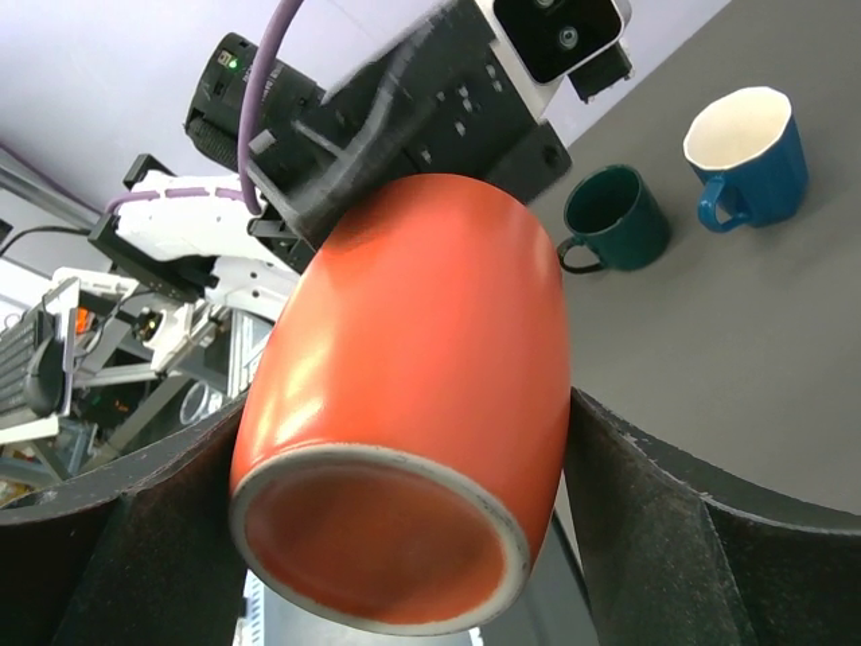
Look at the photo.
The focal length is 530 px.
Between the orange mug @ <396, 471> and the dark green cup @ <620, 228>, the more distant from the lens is the dark green cup.
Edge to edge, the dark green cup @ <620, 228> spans 10 centimetres.
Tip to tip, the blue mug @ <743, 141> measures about 13 centimetres.
